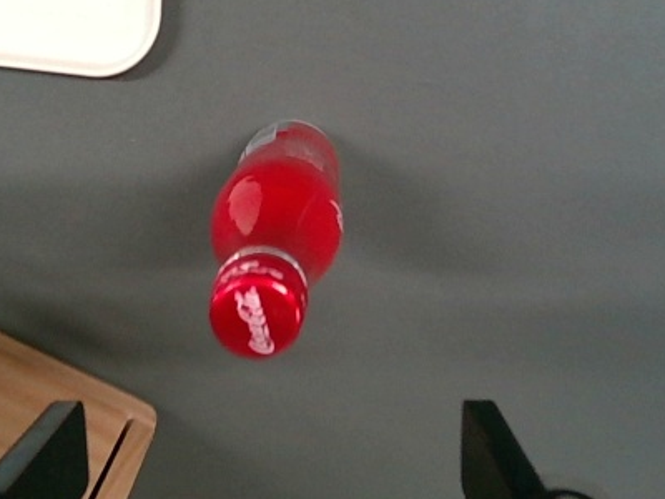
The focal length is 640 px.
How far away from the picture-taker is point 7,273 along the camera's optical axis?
36.5cm

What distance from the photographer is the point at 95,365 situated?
0.387 meters

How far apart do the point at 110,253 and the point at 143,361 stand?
0.232 feet

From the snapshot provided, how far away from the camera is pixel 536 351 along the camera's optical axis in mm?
394

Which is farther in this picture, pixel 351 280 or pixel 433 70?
pixel 351 280

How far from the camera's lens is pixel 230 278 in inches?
7.09

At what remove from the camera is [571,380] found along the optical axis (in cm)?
40.2

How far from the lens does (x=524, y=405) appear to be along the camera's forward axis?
0.407 meters

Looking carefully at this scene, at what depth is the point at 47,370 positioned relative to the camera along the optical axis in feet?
1.216

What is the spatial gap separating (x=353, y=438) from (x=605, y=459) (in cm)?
16.1

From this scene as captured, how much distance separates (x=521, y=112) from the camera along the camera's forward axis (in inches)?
13.51

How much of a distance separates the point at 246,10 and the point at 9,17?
124 millimetres

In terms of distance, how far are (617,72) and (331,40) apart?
0.153 m

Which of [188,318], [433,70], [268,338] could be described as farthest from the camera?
[188,318]

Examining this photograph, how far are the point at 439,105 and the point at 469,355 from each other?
5.96 inches

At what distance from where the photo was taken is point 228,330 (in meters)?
0.181

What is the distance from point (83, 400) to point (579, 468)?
308mm

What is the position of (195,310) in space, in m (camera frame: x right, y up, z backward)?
(-0.080, -0.035, -0.377)

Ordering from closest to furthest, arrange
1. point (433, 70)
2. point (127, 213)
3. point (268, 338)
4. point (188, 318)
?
1. point (268, 338)
2. point (433, 70)
3. point (127, 213)
4. point (188, 318)

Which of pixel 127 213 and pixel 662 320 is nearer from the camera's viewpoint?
pixel 127 213

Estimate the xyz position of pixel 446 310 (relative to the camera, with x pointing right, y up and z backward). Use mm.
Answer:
(66, -35, -383)

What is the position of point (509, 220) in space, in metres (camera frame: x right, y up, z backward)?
(0.099, 0.017, -0.364)

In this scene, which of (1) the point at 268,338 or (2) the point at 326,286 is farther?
(2) the point at 326,286
